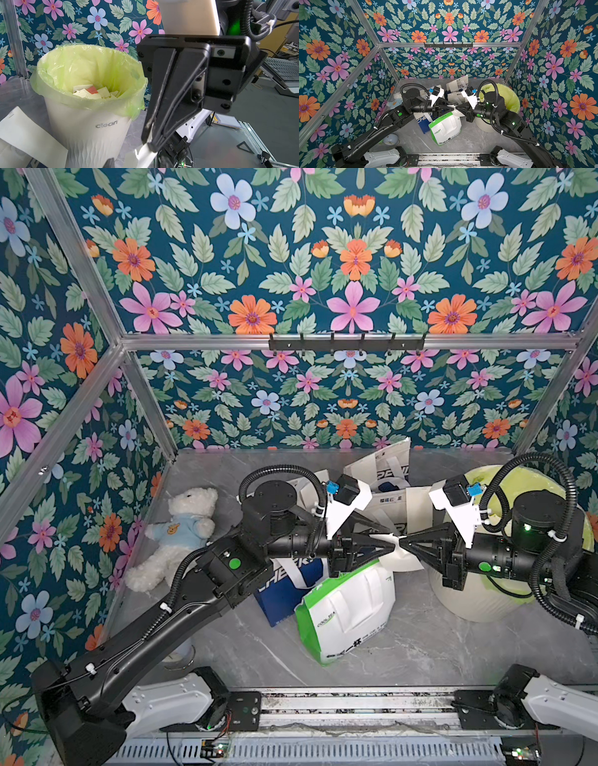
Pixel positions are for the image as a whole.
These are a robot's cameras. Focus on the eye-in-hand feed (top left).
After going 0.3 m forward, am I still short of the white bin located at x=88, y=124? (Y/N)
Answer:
N
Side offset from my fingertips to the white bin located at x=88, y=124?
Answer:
left by 4.3 in
